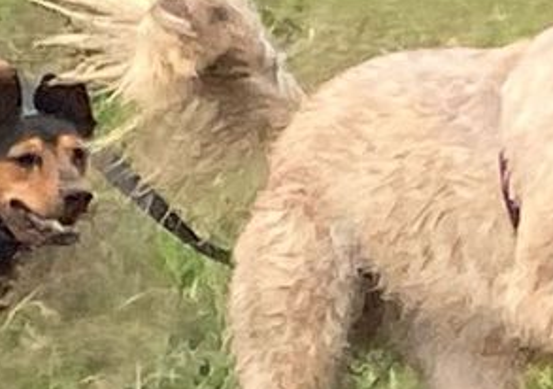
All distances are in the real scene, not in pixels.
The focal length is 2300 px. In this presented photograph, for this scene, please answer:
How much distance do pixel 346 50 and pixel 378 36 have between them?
16 cm

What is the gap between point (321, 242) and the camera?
203 inches

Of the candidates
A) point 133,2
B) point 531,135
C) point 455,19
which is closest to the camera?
point 531,135

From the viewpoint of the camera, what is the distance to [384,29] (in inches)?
299

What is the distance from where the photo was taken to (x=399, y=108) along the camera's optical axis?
508 centimetres

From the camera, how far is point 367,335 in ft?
17.5

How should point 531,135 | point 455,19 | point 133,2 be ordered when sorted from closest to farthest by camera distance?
point 531,135 → point 133,2 → point 455,19

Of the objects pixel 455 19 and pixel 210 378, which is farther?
pixel 455 19

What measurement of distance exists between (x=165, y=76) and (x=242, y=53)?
21 centimetres

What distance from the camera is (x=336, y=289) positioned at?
514 centimetres

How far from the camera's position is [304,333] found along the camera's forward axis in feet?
16.9

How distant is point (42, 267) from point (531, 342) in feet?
7.45

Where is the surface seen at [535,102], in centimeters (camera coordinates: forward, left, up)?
(468, -53, 19)

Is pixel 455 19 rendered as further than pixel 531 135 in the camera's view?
Yes

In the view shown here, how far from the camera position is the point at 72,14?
5.69 meters

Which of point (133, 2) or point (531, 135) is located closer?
point (531, 135)

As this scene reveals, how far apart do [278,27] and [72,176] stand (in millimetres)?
1469

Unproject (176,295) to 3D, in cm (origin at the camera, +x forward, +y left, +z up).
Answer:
(617, 27, -27)

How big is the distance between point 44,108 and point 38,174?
0.85 feet

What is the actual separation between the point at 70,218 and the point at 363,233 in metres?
1.67

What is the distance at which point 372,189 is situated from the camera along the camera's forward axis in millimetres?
5052

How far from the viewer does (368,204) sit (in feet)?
16.6

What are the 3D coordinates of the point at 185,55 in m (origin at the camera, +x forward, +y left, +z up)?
(5.40, 0.21, 0.32)
